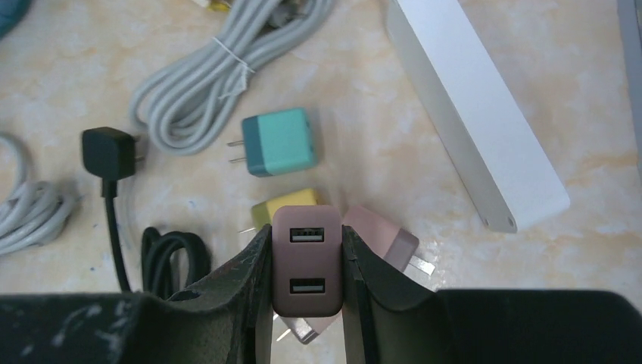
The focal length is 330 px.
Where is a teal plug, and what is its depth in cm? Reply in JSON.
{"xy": [281, 141], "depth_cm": 22.1}
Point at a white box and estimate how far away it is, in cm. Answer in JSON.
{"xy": [472, 99], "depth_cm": 18.0}
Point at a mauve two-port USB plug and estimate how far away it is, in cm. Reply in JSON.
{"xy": [306, 258], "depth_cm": 11.8}
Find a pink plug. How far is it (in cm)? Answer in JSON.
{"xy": [382, 239], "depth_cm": 20.4}
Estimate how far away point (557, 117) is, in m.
0.218
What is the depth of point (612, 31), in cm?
21.7
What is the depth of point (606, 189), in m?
0.209
